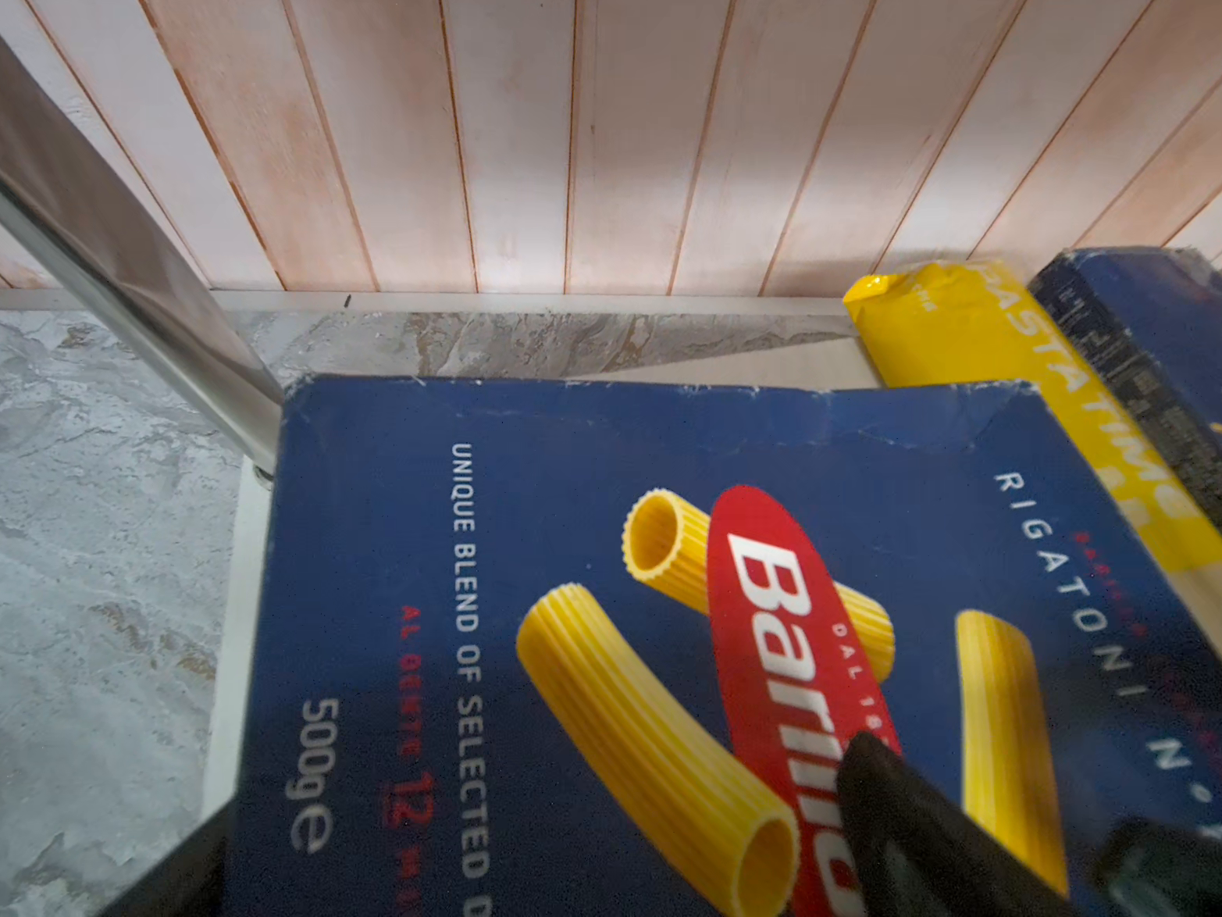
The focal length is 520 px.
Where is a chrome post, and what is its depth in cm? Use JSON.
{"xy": [89, 223], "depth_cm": 11.9}
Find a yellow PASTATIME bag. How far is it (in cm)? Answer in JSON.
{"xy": [983, 328], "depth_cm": 22.9}
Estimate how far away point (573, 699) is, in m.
0.09
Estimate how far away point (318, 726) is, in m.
0.07
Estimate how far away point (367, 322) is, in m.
0.34
